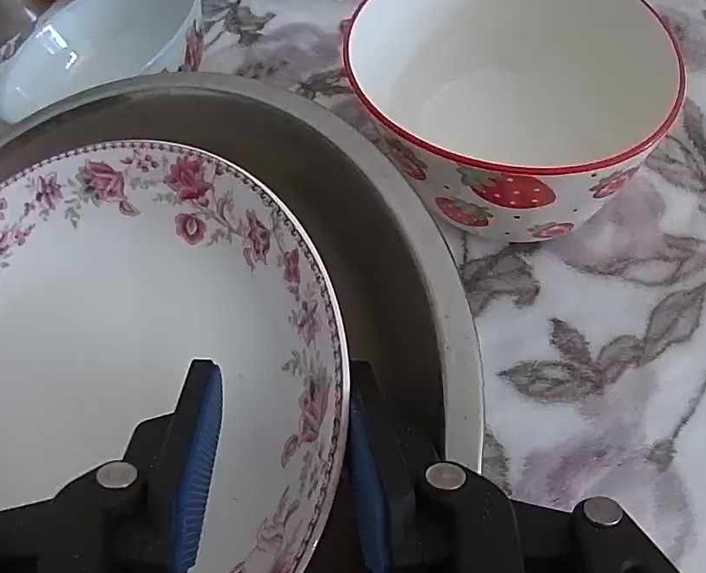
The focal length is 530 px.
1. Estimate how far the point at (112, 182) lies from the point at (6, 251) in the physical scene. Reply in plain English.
Straight line: 5.4 cm.
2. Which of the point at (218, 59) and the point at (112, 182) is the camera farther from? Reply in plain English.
The point at (218, 59) is the more distant one.
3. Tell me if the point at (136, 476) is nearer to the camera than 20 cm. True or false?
True
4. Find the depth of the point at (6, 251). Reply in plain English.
That's 16.9 cm.
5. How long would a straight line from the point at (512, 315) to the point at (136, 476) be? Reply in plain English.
Around 13.1 cm.
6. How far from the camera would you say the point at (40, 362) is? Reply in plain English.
I'd estimate 15.9 cm.
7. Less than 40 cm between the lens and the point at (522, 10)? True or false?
True
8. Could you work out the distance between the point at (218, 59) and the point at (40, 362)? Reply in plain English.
Somewhere around 18.5 cm.
